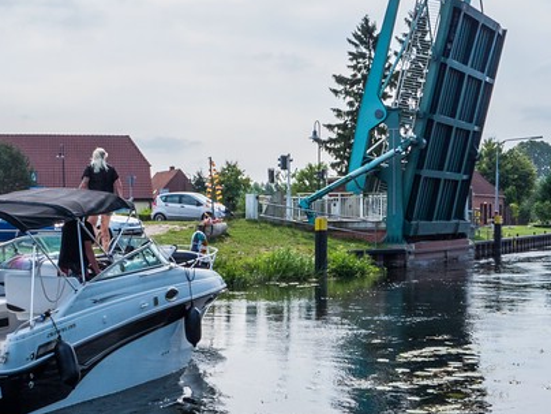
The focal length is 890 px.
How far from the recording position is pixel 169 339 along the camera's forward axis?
9.87 meters

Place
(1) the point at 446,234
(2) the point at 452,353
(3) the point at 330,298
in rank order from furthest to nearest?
(1) the point at 446,234
(3) the point at 330,298
(2) the point at 452,353

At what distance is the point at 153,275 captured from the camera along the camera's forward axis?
957 centimetres

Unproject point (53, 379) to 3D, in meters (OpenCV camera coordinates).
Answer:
(-2.00, 1.55, 7.91)

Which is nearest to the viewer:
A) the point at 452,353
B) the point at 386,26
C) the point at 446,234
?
the point at 452,353

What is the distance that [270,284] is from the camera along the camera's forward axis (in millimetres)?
21759

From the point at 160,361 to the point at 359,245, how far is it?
64.6ft

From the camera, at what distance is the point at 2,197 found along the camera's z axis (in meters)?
8.54

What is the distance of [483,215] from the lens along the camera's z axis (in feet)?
236

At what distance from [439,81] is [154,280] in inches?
684

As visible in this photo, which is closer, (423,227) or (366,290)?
(366,290)

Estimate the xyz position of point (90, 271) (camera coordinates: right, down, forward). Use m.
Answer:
(-1.88, 0.65, 8.91)

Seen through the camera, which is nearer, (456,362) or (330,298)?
(456,362)

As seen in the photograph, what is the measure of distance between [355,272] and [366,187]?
6146 millimetres

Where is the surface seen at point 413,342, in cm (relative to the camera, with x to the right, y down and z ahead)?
(199, 195, 1286)

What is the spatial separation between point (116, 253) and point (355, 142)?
1858 centimetres

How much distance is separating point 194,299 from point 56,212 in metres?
2.48

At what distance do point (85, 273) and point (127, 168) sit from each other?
30.9 metres

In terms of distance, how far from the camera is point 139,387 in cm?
938

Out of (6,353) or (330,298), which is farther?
(330,298)

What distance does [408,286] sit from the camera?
71.6 ft

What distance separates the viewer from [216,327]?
1439 centimetres

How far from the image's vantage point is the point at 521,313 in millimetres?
16388
